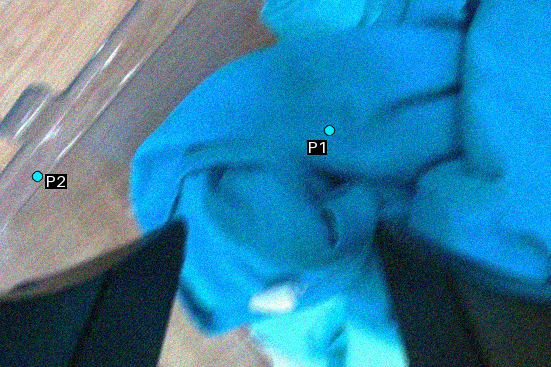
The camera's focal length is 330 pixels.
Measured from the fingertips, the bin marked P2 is 24.0 cm away.
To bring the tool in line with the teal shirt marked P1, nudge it right.
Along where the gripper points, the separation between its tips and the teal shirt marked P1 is 3.7 cm.
